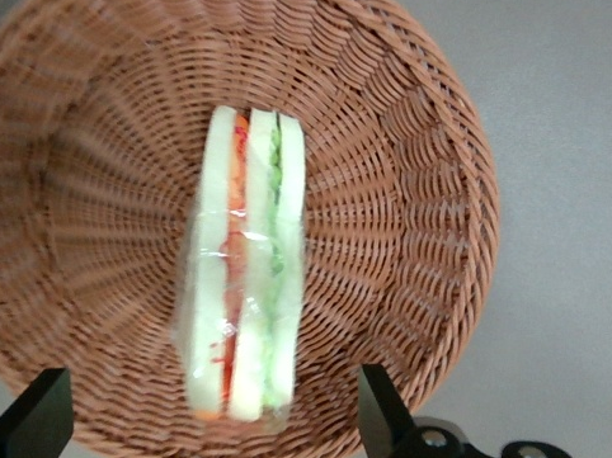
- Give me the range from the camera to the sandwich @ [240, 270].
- The camera's distance to the sandwich @ [240, 270] comes out to 21.2 cm.
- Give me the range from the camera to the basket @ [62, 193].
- The camera's distance to the basket @ [62, 193] comes out to 28.4 cm.
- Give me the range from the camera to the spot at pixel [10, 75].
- The camera's distance to the spot at pixel [10, 75] comes out to 23.5 cm.
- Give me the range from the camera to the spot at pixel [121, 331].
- The camera's distance to the spot at pixel [121, 331] comes out to 31.1 cm.
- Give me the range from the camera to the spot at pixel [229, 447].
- The camera's distance to the spot at pixel [229, 447] comes out to 29.5 cm.
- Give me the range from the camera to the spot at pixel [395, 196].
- The camera's distance to the spot at pixel [395, 196] comes out to 28.9 cm.
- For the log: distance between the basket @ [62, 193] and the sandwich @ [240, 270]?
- The segment joining the basket @ [62, 193] and the sandwich @ [240, 270] has a length of 14.2 cm.
